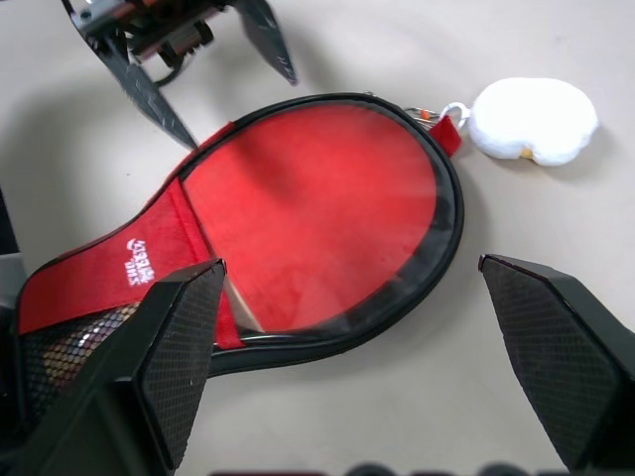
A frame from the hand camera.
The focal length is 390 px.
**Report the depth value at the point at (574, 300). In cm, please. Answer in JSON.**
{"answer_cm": 7.1}

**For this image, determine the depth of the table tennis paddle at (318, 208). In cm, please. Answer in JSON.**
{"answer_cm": 21.7}

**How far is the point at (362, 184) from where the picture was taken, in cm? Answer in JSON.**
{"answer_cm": 21.9}

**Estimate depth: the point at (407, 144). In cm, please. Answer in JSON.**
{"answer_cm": 22.4}

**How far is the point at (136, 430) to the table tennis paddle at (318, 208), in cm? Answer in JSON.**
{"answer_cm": 16.6}

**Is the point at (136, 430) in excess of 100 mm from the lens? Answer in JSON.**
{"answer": false}

